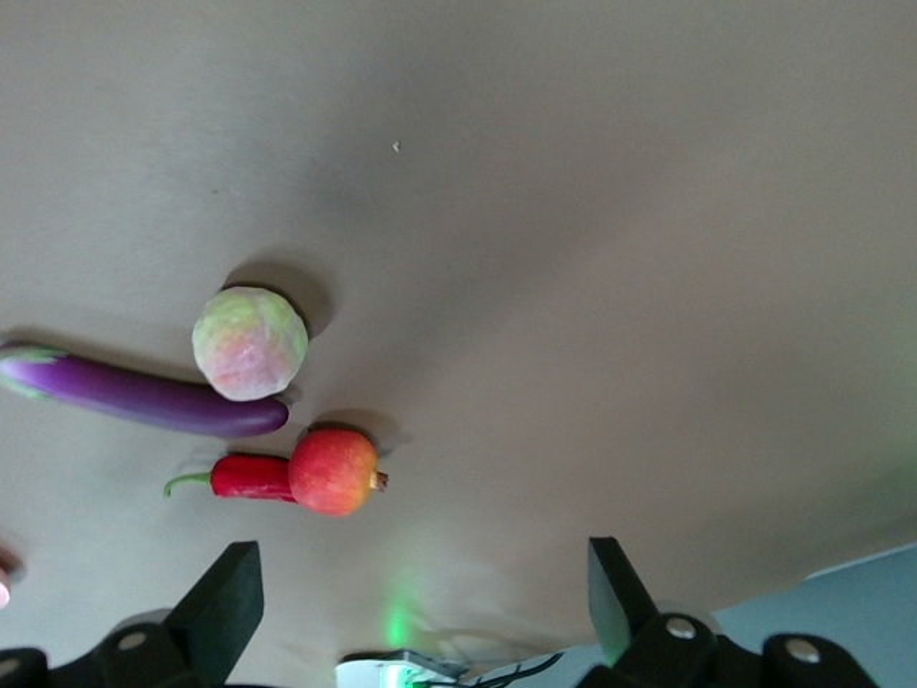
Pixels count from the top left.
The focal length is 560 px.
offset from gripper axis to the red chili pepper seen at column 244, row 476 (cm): 19.5 to the left, 10.7 down
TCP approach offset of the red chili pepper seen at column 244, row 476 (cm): 35.8
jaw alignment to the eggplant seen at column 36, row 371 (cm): 31.5 to the left, 1.0 up
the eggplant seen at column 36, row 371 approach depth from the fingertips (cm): 26.6
